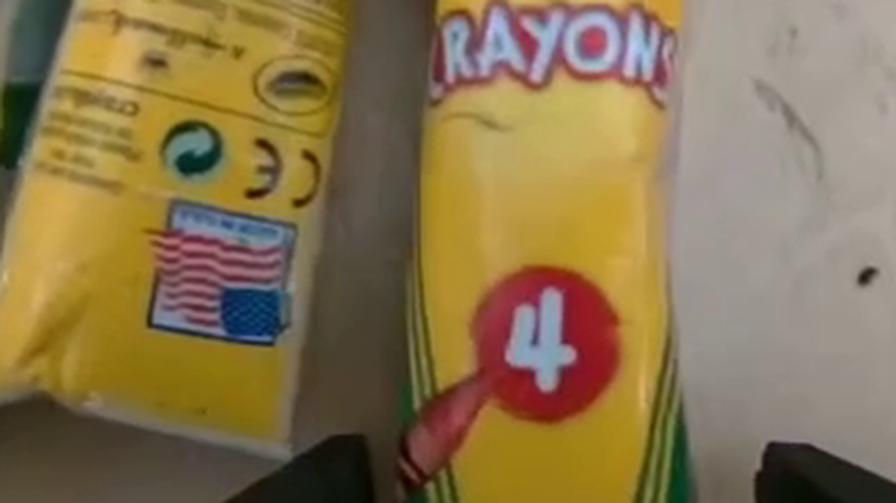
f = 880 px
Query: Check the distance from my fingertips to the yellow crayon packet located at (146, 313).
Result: The straight-line distance between the gripper tips and the yellow crayon packet located at (146, 313) is 51mm.
